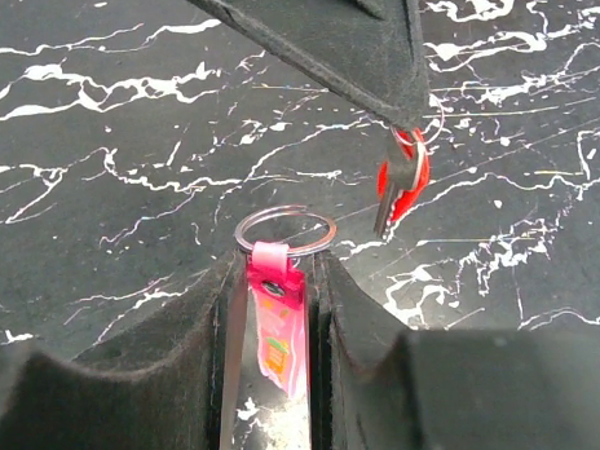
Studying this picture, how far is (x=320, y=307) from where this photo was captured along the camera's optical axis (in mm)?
103

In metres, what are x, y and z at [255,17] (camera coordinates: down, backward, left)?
(-0.051, -0.122, 0.011)

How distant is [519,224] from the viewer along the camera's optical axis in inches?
12.46

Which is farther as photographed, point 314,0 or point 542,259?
point 542,259

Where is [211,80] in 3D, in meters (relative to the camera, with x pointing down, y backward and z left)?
(-0.092, -0.321, 0.057)

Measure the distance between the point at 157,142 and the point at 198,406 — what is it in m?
0.243

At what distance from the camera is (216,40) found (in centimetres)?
33.4

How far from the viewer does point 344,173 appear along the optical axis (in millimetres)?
311

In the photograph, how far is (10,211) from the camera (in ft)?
0.892

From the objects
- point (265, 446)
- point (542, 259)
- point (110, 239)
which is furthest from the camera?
point (542, 259)

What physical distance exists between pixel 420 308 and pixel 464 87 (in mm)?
165

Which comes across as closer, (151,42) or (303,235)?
(303,235)

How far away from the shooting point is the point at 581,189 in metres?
0.334

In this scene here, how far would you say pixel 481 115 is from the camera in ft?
1.130

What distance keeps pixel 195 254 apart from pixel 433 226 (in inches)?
5.55

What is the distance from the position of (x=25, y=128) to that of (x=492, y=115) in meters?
0.297

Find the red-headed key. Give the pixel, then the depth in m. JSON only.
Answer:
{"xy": [405, 180], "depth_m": 0.165}

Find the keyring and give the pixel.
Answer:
[285,228]

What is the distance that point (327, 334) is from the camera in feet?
0.314
